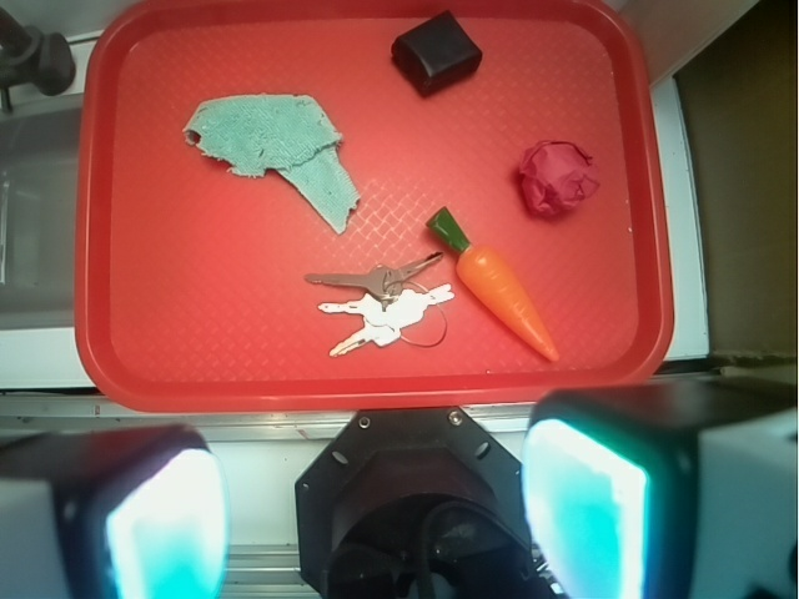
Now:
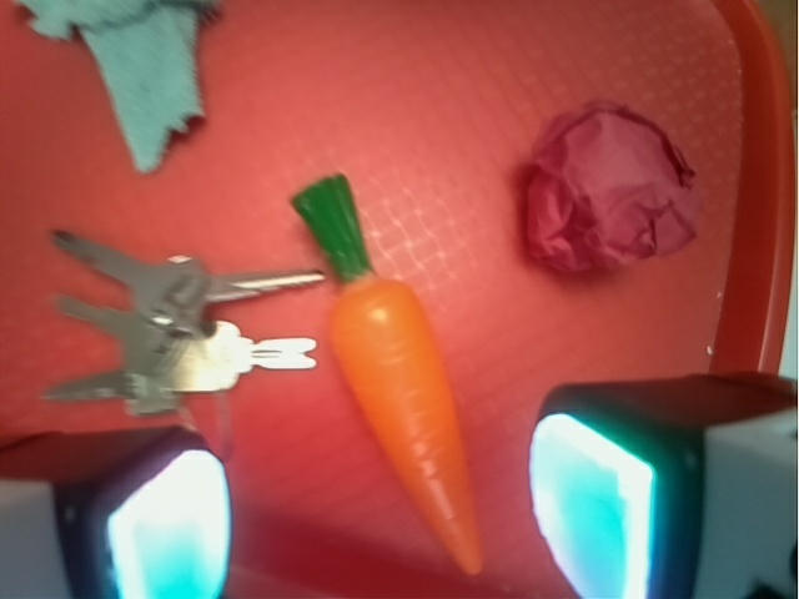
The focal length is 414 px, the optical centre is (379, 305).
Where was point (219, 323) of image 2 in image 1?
[404, 290]
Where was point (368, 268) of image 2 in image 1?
[470, 243]
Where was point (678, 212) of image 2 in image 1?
[589, 178]
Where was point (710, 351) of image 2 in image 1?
[630, 229]
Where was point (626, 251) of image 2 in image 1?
[573, 200]
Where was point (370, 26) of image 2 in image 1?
[419, 126]
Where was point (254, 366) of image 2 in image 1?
[428, 305]
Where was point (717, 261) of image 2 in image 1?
[621, 185]
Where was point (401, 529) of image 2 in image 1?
[516, 355]
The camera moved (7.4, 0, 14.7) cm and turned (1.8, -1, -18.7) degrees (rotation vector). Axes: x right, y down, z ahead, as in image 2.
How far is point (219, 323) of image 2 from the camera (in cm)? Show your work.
In image 1: (404, 290)
Lens distortion: small
Without the rotation = (404, 290) rotated by (-1.8, 1, 18.7) degrees = (413, 313)
Disparity in x = 413 − 219 = 194 px
Pixels from centre = 413 − 379 = 34 px
Depth = (focal length × move right − pixels from centre × move ahead) / disparity = (414 × 7.4 − 34 × 14.7) / 194 = (3063.6 − 499.8) / 194 = 2563.8 / 194 = 13.2 cm
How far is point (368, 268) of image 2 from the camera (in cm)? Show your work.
In image 1: (470, 243)
Lens distortion: small
Without the rotation = (470, 243) rotated by (-1.8, 1, 18.7) degrees = (490, 289)
Disparity in x = 490 − 368 = 122 px
Pixels from centre = 490 − 379 = 111 px
Depth = (focal length × move right − pixels from centre × move ahead) / disparity = (414 × 7.4 − 111 × 14.7) / 122 = (3063.6 − 1631.7) / 122 = 1431.9 / 122 = 11.7 cm
